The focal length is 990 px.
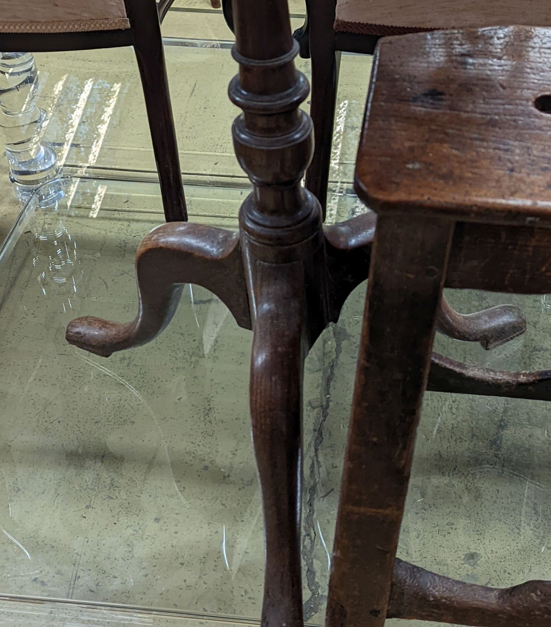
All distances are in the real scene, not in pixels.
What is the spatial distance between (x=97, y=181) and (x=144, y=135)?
16 cm

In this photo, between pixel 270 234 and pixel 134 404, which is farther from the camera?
pixel 134 404

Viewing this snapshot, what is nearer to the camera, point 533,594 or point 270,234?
point 533,594

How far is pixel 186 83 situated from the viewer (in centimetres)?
208

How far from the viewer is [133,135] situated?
1.90 metres

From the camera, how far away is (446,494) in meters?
1.28

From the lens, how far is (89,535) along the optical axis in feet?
4.27

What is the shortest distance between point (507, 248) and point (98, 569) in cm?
74

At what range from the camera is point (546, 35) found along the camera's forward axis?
92 cm

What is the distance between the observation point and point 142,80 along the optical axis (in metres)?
1.43

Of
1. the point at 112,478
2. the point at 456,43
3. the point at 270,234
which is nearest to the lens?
the point at 456,43

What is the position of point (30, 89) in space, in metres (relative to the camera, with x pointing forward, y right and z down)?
(1.88, -0.46, -0.43)

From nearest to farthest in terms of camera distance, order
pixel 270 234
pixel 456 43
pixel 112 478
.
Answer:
pixel 456 43
pixel 270 234
pixel 112 478

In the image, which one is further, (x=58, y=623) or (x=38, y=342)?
(x=38, y=342)

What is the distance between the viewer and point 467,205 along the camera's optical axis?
71 cm

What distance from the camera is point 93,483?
1.36 meters

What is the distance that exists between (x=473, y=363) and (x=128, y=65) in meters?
1.07

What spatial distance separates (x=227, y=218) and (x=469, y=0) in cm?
62

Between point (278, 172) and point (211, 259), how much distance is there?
0.20 metres

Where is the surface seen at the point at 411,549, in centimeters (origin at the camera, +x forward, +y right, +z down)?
(123, 17, 29)

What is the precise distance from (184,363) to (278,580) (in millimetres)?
459

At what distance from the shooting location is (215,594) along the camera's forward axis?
4.03 feet

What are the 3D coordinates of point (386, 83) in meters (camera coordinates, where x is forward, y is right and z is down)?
(0.86, 0.10, -0.20)
